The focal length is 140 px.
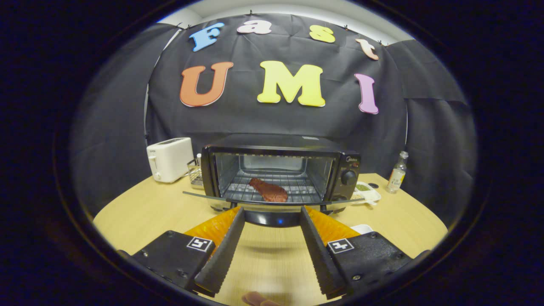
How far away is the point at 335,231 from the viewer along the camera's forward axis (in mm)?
86

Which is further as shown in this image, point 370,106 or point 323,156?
point 370,106

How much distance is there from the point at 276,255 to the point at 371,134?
837 mm

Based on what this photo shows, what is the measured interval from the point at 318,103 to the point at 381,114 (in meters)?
0.450

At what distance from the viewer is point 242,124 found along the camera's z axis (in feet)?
2.101

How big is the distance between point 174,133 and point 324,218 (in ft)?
2.699

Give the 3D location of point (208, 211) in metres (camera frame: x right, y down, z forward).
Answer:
(-0.176, 0.171, 0.299)

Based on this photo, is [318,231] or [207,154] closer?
[318,231]

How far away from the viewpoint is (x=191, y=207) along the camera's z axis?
0.993 ft

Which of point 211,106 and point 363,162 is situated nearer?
point 211,106

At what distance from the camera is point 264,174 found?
0.469m

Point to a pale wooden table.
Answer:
[140, 212]

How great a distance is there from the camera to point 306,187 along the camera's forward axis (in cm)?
38.3

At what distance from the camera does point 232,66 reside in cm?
56.4

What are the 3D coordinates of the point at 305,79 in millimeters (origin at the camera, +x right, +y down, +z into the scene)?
(158, -464, 613)

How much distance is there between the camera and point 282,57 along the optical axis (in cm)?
57.4

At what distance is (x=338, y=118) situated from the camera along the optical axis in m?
0.653

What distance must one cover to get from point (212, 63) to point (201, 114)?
375 millimetres
